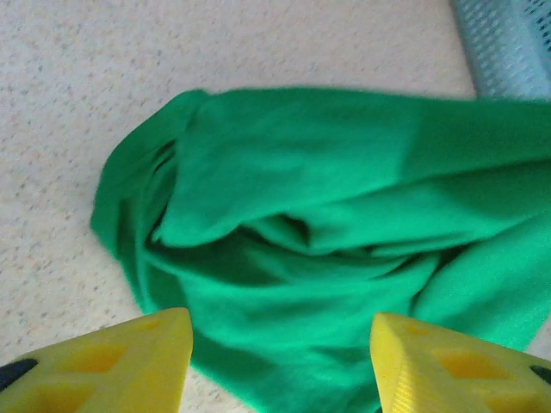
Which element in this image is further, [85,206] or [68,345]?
[85,206]

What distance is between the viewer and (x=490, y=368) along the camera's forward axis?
6.5 centimetres

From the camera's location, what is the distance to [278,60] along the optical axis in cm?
36.7

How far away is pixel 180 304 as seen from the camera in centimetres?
24.1

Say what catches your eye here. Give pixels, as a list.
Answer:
- t-shirt [327, 215]

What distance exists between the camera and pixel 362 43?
0.427 meters

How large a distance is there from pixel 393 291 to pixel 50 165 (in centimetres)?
26.8

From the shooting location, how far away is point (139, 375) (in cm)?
6.2

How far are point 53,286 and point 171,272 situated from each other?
8.5 cm

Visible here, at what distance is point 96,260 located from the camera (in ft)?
0.814

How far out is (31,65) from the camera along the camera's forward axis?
26.9 cm

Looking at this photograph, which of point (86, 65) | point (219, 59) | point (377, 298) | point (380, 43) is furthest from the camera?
point (380, 43)

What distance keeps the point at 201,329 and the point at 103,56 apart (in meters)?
0.249

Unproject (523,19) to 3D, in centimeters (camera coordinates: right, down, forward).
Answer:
(44.5, -33.5, 59.5)

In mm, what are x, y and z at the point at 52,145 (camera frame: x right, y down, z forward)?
(-173, -47, 258)

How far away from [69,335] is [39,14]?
0.265 meters

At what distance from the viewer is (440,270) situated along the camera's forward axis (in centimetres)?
21.6

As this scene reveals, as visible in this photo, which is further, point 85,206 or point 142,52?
point 142,52
